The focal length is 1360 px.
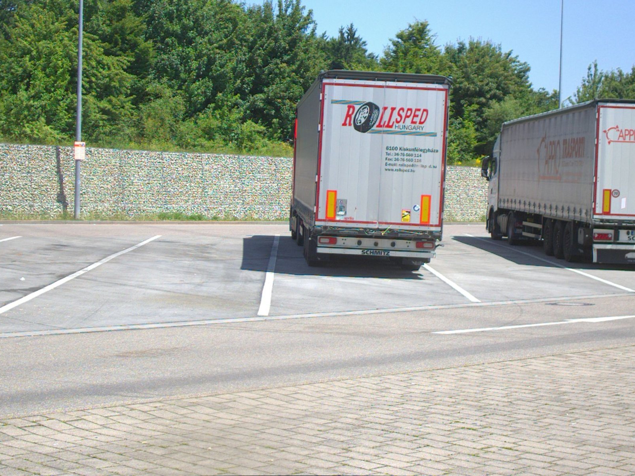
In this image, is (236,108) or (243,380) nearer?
(243,380)

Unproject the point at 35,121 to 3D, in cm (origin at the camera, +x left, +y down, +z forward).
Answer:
(1045, -429, 5033)

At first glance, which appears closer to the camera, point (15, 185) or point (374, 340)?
point (374, 340)

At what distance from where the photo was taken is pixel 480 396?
32.9ft

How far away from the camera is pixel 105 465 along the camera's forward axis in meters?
7.24

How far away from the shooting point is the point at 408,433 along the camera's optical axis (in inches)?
335

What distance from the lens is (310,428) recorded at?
28.0 feet

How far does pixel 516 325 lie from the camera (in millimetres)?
18052

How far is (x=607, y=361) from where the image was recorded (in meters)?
12.4

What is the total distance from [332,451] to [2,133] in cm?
4220

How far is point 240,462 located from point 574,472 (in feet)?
5.99

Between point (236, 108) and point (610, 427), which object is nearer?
point (610, 427)

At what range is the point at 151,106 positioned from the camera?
2191 inches

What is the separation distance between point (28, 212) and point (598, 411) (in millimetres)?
38974

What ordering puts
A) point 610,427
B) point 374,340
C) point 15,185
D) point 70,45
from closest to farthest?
point 610,427 → point 374,340 → point 15,185 → point 70,45

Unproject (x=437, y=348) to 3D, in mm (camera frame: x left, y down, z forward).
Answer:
(-1266, 1164, 14403)

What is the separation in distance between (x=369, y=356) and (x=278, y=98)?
46.9 m

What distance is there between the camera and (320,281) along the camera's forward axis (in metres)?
25.1

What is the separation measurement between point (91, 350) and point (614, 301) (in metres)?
11.8

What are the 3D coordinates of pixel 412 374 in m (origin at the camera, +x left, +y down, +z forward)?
(-0.77, 1.10, 11.02)

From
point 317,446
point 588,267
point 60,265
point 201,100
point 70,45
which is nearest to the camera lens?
point 317,446

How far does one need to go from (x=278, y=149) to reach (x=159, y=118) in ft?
18.9

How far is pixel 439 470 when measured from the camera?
739cm
